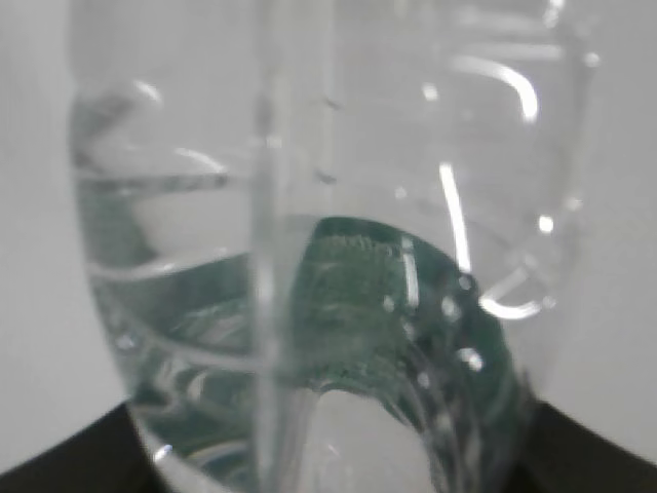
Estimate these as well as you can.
Q: From this vantage point, how far off is the point at x=594, y=277 (millimetres)? Format: JSON
A: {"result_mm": 294}
Q: Please estimate how far the point at x=50, y=88 lies from the point at x=594, y=277. Use millimetres. Format: JSON
A: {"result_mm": 337}
Q: I'd like the distance from the camera to the point at x=614, y=38. Use millimetres. Format: JSON
A: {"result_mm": 302}
Q: Distance of the point at x=610, y=155 from the lens (millimetres)? Format: JSON
A: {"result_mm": 298}
